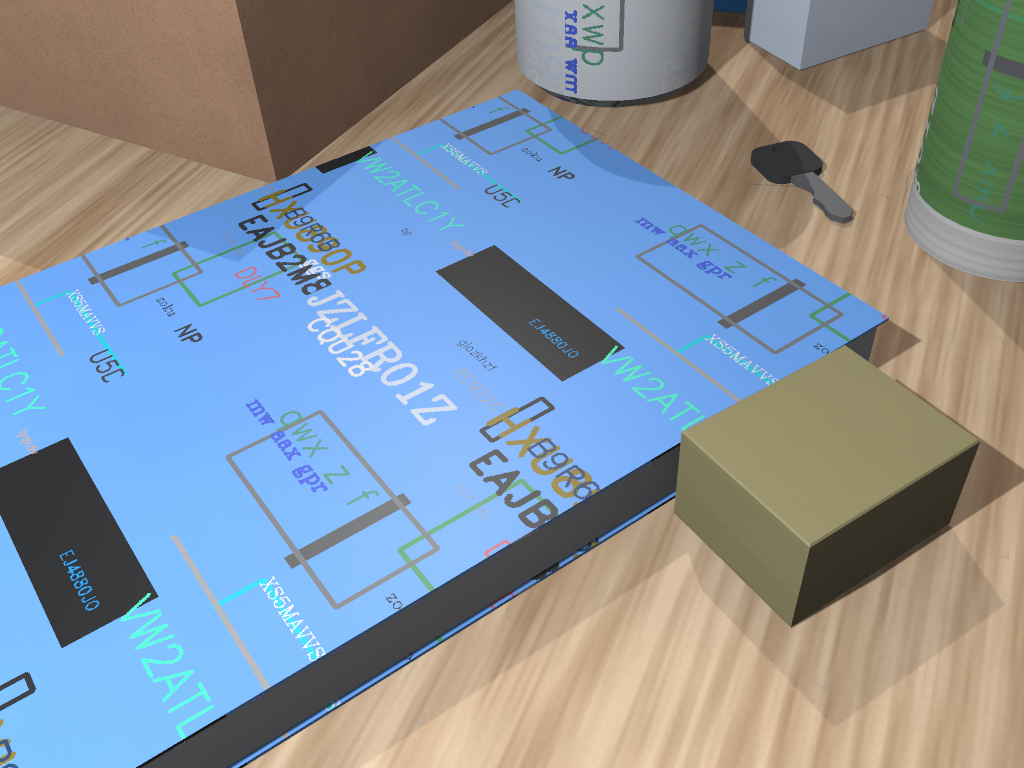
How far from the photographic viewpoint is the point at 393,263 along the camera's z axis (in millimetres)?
301

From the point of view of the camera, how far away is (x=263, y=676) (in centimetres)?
20.3

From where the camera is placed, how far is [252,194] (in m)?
0.332

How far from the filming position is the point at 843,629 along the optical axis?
22.8 centimetres

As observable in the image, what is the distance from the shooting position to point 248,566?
22.3cm

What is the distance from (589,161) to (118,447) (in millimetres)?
172

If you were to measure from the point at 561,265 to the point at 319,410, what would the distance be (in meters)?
0.084

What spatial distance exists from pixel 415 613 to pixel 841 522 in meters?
0.091

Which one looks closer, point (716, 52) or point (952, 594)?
point (952, 594)

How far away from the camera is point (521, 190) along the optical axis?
32.7 centimetres

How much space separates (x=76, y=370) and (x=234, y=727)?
0.379 ft

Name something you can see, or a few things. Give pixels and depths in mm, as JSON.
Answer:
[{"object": "block", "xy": [820, 480], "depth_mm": 222}]

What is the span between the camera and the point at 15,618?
8.49 inches

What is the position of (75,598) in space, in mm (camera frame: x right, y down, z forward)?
(-92, 45, 219)

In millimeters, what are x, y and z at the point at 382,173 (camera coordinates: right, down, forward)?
(-42, -68, 338)

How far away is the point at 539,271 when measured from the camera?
0.295 meters

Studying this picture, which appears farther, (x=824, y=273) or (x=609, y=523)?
(x=824, y=273)

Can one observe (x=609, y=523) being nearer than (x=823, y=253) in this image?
Yes
